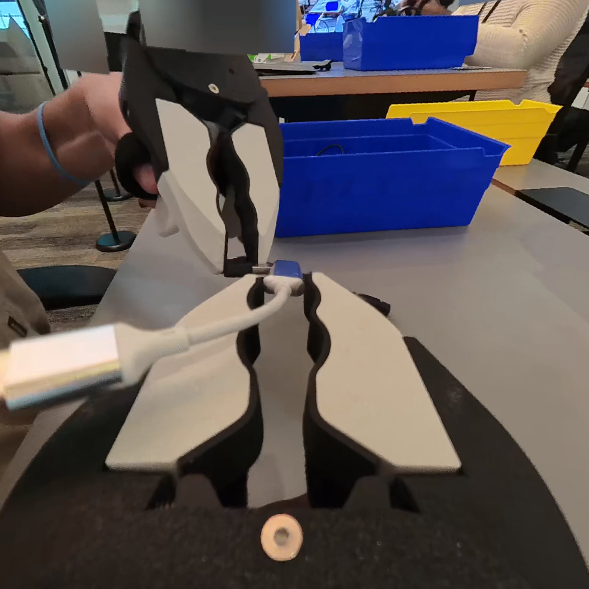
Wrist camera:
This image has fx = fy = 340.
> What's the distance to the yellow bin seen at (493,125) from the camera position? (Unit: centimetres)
I'd say 63.8 centimetres.
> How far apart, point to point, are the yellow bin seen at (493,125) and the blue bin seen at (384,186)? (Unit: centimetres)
About 38.4 centimetres.
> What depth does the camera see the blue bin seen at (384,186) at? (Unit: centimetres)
The depth is 41.3 centimetres.
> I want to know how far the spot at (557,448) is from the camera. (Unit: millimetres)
Depth: 208 millimetres.
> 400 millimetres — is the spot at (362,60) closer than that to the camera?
no
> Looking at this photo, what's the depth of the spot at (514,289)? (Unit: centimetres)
Roughly 34.8 centimetres from the viewpoint.
